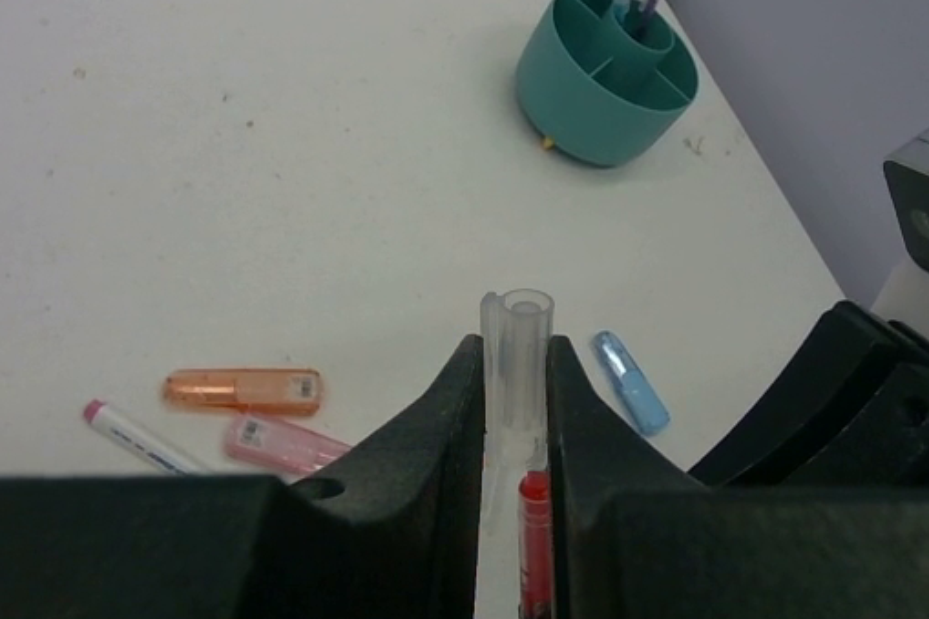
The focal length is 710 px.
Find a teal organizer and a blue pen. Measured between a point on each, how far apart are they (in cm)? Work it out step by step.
Teal organizer: at (603, 92), depth ≈ 56.3 cm
Blue pen: at (643, 404), depth ≈ 53.3 cm
Difference across the image ≈ 24.3 cm
Depth difference = 56.3 - 53.3 = 3.0 cm
Distance = √(difference across the image² + depth difference²) = √(24.3² + 3.0²) = 24.5 cm
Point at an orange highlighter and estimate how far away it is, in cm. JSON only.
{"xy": [274, 393], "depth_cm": 41.0}
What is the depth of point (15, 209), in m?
0.407
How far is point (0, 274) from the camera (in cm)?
38.7
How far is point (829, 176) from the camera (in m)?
0.792
